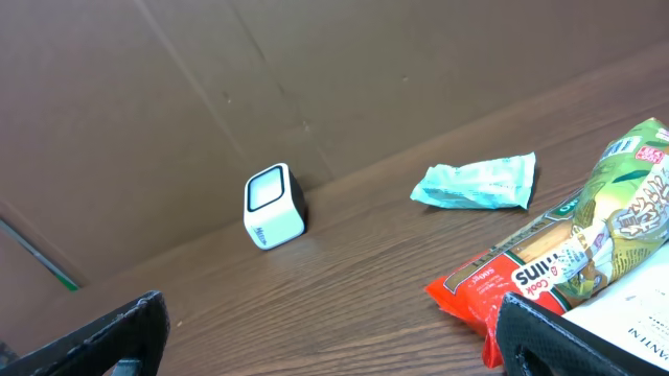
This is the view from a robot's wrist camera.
Please identify which of the barcode at pixel (625, 144) and the crinkled green packet at pixel (488, 184) is nearest the camera.
[A] the crinkled green packet
[B] the barcode
Answer: B
how big is the crinkled green packet at pixel (488, 184) lengthwise
[A] 0.122m
[B] 0.191m
Answer: A
